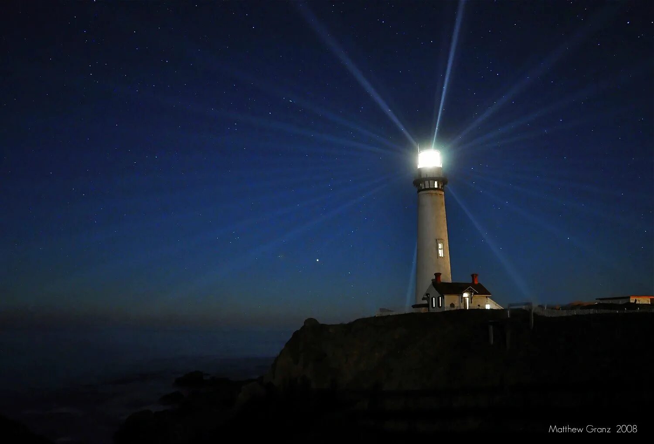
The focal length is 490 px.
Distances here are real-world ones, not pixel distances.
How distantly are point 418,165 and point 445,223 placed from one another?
5.97m

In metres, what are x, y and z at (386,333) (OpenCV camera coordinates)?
(3.71, 6.92, 30.58)

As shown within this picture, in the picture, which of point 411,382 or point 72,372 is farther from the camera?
point 72,372

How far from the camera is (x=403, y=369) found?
26.5 metres

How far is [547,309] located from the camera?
3125 centimetres

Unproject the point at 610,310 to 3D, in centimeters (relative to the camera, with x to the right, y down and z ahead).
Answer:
(1778, 553, 3098)

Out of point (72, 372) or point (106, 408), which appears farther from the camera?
point (72, 372)

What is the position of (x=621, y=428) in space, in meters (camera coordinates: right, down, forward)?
(10.57, 7.40, 17.77)

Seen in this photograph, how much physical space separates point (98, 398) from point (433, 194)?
41.1 meters

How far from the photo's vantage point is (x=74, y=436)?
38.3 meters

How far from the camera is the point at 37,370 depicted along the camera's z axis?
75562 mm

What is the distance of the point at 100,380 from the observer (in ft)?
220

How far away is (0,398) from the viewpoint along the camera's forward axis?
5400cm

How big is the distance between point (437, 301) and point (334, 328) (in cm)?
1045

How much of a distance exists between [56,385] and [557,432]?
203 ft

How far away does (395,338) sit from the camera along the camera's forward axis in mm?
29906

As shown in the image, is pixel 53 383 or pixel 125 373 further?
pixel 125 373

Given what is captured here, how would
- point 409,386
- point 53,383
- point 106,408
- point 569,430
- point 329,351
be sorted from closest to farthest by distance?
point 569,430 < point 409,386 < point 329,351 < point 106,408 < point 53,383

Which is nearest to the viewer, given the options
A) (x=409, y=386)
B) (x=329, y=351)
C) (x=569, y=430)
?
(x=569, y=430)

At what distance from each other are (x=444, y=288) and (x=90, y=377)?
178 feet

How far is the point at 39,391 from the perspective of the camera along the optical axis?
56.9 m

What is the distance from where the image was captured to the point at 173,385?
2349 inches

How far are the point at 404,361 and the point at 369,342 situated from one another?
3.49 m
